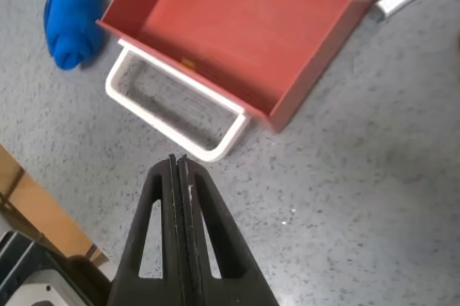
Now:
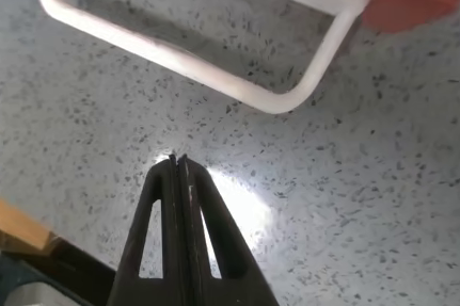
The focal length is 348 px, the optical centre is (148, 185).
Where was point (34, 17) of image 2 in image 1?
[102, 96]
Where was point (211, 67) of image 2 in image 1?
[177, 132]
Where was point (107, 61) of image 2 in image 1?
[133, 125]
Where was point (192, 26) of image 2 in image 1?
[182, 114]
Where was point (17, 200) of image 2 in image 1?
[59, 198]
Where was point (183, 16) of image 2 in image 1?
[178, 109]
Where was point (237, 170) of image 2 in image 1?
hidden
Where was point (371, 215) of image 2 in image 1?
[262, 240]
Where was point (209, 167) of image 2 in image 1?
hidden
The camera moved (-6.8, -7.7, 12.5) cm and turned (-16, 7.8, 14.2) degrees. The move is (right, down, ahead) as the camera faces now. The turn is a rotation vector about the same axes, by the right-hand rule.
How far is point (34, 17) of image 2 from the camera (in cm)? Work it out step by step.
Same point in image 1: (102, 96)
Lens distortion: small
Without the rotation = (102, 96) rotated by (16, -7.8, -14.2) degrees = (7, 0)
Parallax in x = 7 - 34 = -27 px
Pixels from centre = 7 - 148 = -141 px
Depth = (focal length · move right - pixels from centre · move ahead) / parallax = (348 · (-6.8) - (-141) · 12.5) / (-27) = (-2366.4 - (-1762.5)) / (-27) = -603.9 / (-27) = 22.4 cm
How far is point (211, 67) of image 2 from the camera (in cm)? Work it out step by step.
Same point in image 1: (177, 132)
Lens distortion: small
Without the rotation = (177, 132) rotated by (16, -7.8, -14.2) degrees = (102, 26)
Parallax in x = 102 - 211 = -109 px
Pixels from centre = 102 - 148 = -46 px
Depth = (focal length · move right - pixels from centre · move ahead) / parallax = (348 · (-6.8) - (-46) · 12.5) / (-109) = (-2366.4 - (-575)) / (-109) = -1791.4 / (-109) = 16.4 cm
